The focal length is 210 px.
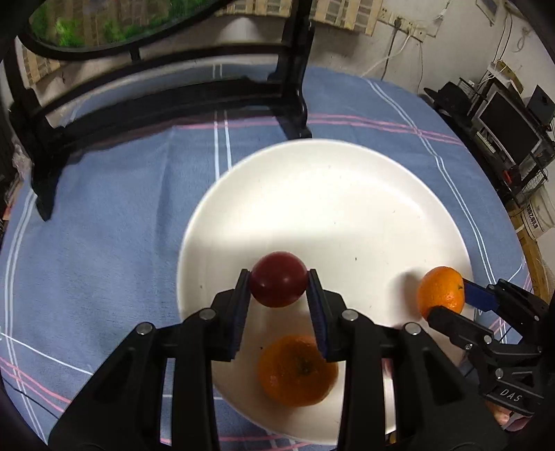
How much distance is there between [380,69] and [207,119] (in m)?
0.94

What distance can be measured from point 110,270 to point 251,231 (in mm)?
124

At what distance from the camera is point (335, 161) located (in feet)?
0.63

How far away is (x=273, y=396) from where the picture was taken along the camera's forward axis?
0.08 meters

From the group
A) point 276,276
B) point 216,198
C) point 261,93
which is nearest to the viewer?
point 276,276

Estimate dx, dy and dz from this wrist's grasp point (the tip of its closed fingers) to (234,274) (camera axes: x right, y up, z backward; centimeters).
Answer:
(-3.0, -0.3, -1.2)

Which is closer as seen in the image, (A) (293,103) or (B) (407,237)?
(B) (407,237)

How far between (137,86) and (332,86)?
1.155 ft

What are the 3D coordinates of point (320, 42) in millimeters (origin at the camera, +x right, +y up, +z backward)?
(174, 724, -631)

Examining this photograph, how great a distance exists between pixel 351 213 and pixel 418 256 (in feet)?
0.27

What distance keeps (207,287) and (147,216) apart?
0.09 metres

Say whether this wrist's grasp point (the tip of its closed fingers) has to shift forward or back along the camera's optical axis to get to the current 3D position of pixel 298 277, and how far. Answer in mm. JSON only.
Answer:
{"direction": "back", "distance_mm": 23}

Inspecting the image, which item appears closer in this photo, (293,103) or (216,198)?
(216,198)

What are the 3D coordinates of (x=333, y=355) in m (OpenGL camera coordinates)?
(0.020, -0.049, -0.064)

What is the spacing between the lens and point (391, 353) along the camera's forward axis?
0.203 ft

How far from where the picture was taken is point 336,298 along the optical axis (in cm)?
9.1

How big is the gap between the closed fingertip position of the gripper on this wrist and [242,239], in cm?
3.9

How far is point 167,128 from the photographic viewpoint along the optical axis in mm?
220

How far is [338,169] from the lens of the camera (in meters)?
0.19

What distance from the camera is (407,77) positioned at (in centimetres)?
77.1

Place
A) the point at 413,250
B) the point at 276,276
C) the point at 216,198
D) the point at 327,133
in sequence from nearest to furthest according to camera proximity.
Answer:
the point at 276,276, the point at 216,198, the point at 413,250, the point at 327,133

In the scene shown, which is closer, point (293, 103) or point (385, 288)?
point (385, 288)

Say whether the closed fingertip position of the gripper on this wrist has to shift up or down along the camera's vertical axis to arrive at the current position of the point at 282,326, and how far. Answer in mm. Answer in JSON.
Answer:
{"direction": "down", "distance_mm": 37}

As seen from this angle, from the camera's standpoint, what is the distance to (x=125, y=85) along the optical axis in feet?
0.90

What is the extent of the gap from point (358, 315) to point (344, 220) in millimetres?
115

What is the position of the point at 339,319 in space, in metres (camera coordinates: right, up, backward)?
(0.025, -0.040, -0.076)

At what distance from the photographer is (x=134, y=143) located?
0.668 feet
